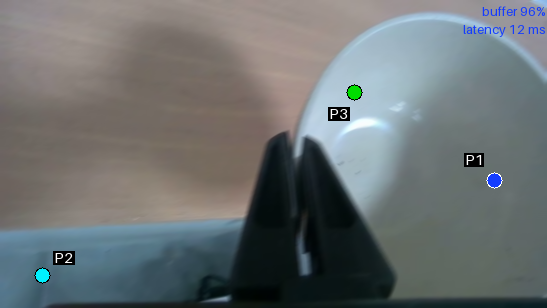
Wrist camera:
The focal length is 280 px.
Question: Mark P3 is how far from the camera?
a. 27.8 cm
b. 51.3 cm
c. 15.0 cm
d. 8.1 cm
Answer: c. 15.0 cm

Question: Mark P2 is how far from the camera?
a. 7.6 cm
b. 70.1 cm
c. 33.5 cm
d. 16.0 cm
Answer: b. 70.1 cm

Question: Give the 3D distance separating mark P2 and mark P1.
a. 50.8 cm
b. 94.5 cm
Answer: b. 94.5 cm

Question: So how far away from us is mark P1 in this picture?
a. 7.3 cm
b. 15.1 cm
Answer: b. 15.1 cm

